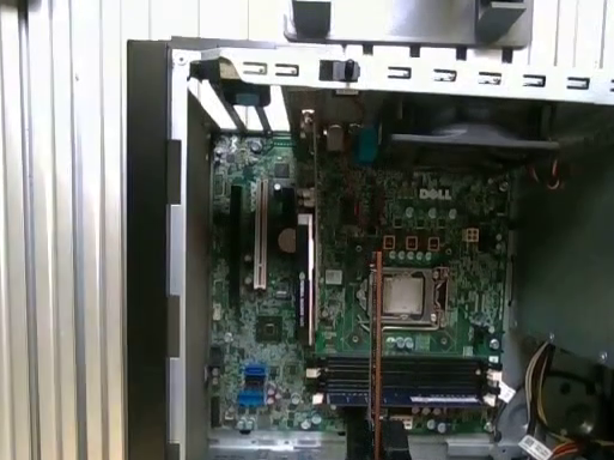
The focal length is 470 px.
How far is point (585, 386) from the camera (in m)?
0.42
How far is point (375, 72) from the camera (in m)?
0.23
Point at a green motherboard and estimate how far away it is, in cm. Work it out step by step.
Position in the image: (437, 227)
Endpoints: (212, 283), (504, 290)
Size in pixels = √((504 - 212)² + (290 - 283)²) = 292 px
Physical size ≈ 24.3 cm
Distance = focal length · physical size / size in pixels = 470 · 24.3 / 292 = 39.1 cm
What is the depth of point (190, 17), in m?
0.38
